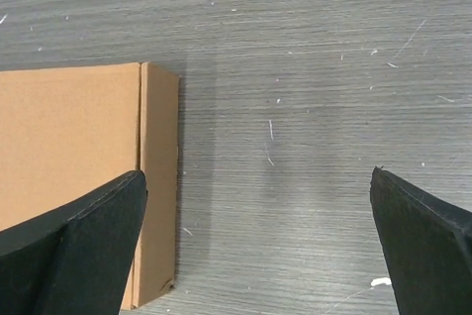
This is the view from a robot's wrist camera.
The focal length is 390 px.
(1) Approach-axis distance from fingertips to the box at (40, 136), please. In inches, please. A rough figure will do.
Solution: 4in ahead.
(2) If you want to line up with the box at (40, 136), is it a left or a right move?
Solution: Left!
